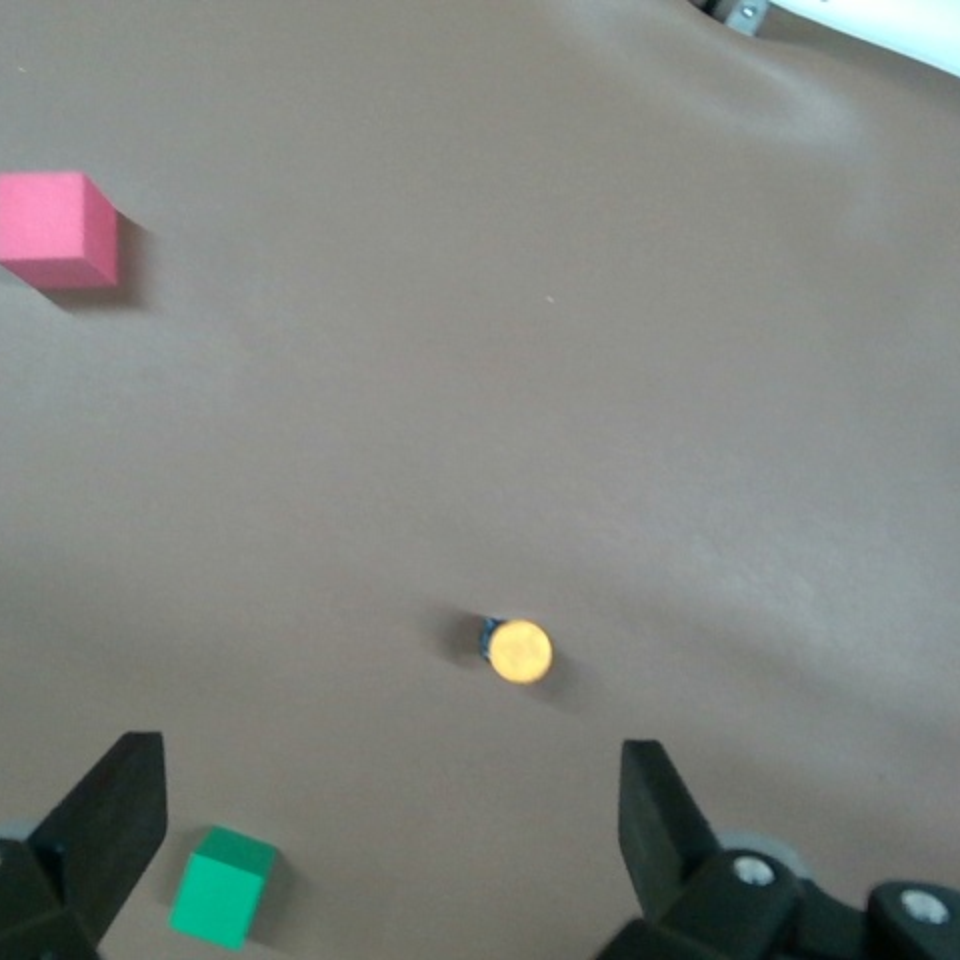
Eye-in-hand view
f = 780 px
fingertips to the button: 33 cm
